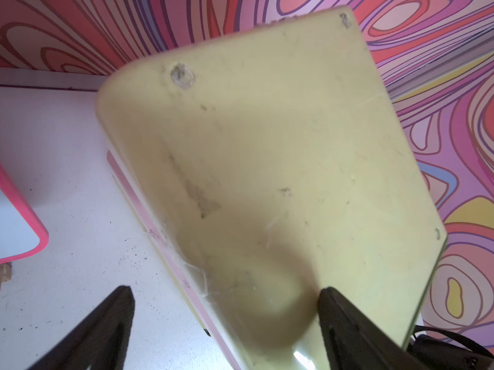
up-down alignment to the chest at [270, 153], tool frame ... Up: 5.5 centimeters.
gripper advance to level with the chest at [270, 153] ... 3.2 centimeters.
the chest at [270, 153] side relative to gripper (left/right) ... Right.
